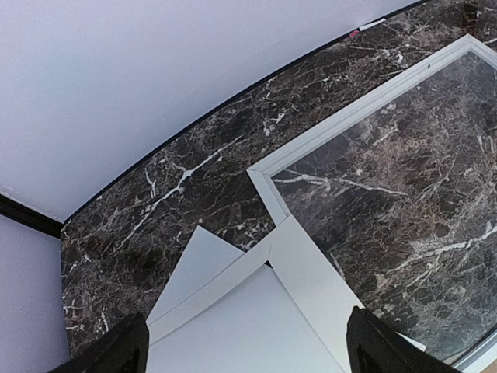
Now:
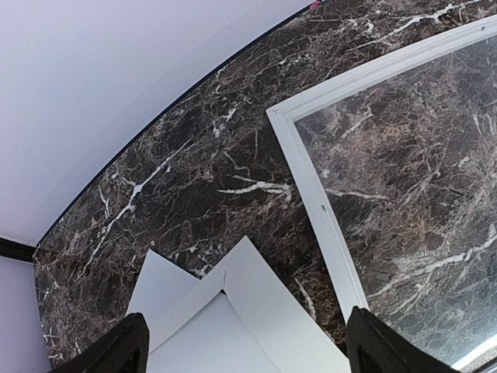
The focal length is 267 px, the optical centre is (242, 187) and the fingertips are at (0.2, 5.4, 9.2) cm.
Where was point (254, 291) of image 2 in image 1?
[297, 260]
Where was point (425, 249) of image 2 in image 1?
[435, 235]
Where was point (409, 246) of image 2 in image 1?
[422, 233]
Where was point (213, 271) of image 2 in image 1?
[258, 245]
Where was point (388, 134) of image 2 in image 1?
[410, 145]
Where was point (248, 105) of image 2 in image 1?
[296, 112]
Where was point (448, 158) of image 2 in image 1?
[456, 167]
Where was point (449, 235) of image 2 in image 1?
[454, 226]
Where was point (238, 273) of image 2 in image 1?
[283, 247]
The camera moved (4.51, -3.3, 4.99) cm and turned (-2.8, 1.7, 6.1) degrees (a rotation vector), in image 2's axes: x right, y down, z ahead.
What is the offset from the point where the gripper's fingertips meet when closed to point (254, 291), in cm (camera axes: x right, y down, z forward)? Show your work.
Match in image 1: (297, 260)
Lens distortion: small
Without the rotation = (297, 260) rotated by (2.8, -1.7, -6.1) degrees = (295, 240)
Disparity in y = 240 - 291 = -51 px
Pixels from centre = 240 - 187 = 53 px
Depth = (focal length * move down - pixels from centre * move ahead) / disparity = (267 * (-3.3) - 53 * 4.99) / (-51) = (-881.1 - 264.47) / (-51) = -1145.57 / (-51) = 22.5 cm
Right of the camera ~ 1.1 cm
Down from the camera ~ 9.2 cm
From the fingertips = (right, down, depth) - fingertips = (1.1, 9.2, 22.5) - (0.2, 5.4, 9.2) = (0.9, 3.8, 13.3) cm
Would closing now pinch that exact spot? no
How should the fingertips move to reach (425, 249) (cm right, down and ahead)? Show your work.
Match in image 1: (435, 235)
Lens distortion: too large to triangulate
Estimated depth ~ 18.0 cm
Right of the camera ~ 15.1 cm
Down from the camera ~ 5.1 cm
From the fingertips = (right, down, depth) - fingertips = (15.1, 5.1, 18.0) - (0.2, 5.4, 9.2) = (14.9, -0.3, 8.8) cm
Would closing now pinch that exact spot? no
